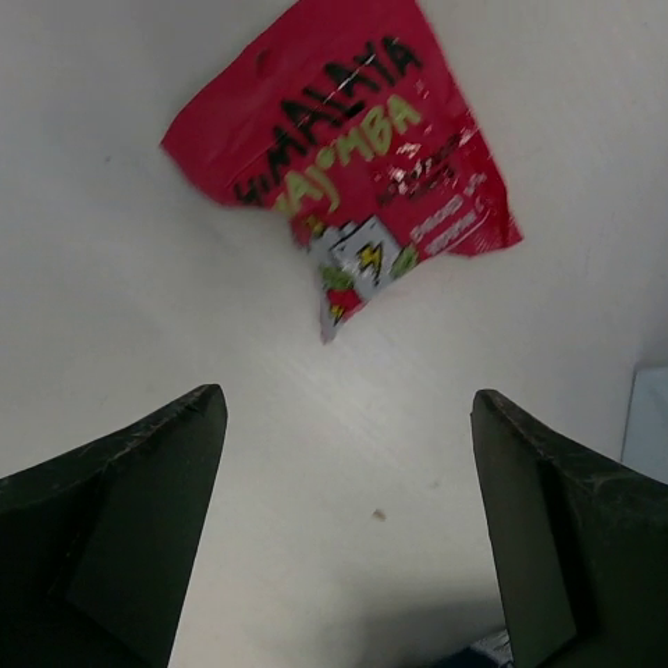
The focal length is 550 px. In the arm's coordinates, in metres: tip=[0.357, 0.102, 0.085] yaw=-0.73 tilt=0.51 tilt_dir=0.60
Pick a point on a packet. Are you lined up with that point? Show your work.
Packet: at (337, 125)
Where the gripper would land: (331, 323)
Gap right in the picture ≈ 0.002 m
Gap up in the picture ≈ 0.069 m
Picture right, in the arm's axes = (cos(yaw), sin(yaw)) = (cos(-0.73), sin(-0.73)) = (0.745, -0.667)
Picture up, in the arm's axes = (-sin(yaw), cos(yaw)) = (0.667, 0.745)
Move = gap right × picture right + gap up × picture up = 0.002 × (0.745, -0.667) + 0.069 × (0.667, 0.745) = (0.048, 0.050) m
New position = tip + move = (0.357, 0.102) + (0.048, 0.050) = (0.405, 0.152) m
Length of the move = √(0.048² + 0.050²) = 0.069 m
Lined up (within 0.02 m)? 0.069 ≥ 0.02, so no
